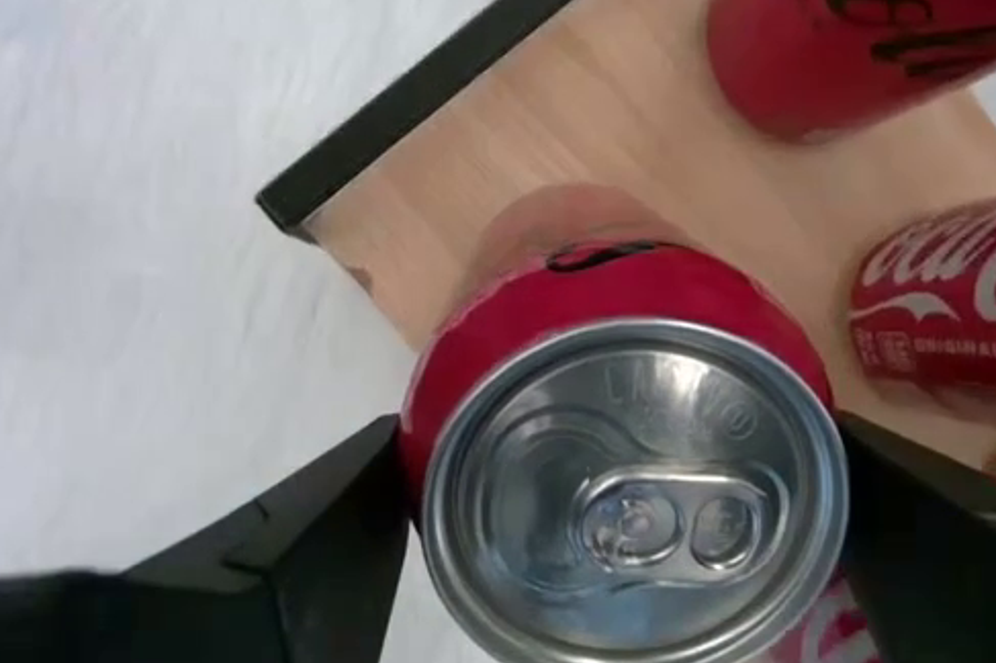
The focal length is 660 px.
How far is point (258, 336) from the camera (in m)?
0.338
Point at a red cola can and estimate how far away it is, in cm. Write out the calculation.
Pixel: (626, 463)
Endpoints: (434, 342), (816, 596)
Span in pixels = √((816 − 434)² + (596 − 342)²) = 459 px
True span ≈ 6.1 cm
Depth = focal length × true span ÷ span in pixels = 660 × 6.1 ÷ 459 = 8.8 cm
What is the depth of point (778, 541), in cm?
8.5
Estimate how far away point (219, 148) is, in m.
0.333
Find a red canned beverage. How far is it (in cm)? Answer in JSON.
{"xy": [835, 48], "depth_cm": 15.1}
